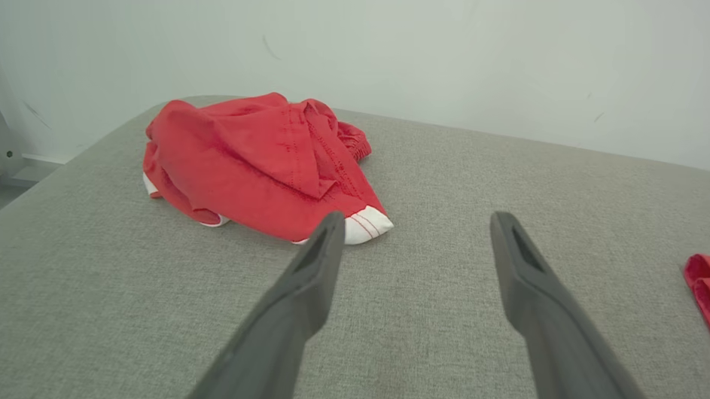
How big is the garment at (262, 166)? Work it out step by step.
Actual size ≈ 15.4 cm
Opposite edges: (143, 163), (360, 169)
Size in the image = √((360 − 143)² + (169 − 163)²) = 217 px
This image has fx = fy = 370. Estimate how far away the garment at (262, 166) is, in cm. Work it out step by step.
Distance = focal length × actual size / size in the image = 370 × 15.4 / 217 = 26.3 cm
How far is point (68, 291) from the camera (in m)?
0.206
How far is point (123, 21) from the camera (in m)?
0.557
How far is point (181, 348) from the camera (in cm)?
18.9
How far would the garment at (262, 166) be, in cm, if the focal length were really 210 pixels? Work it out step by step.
Distance = focal length × actual size / size in the image = 210 × 15.4 / 217 = 14.9 cm
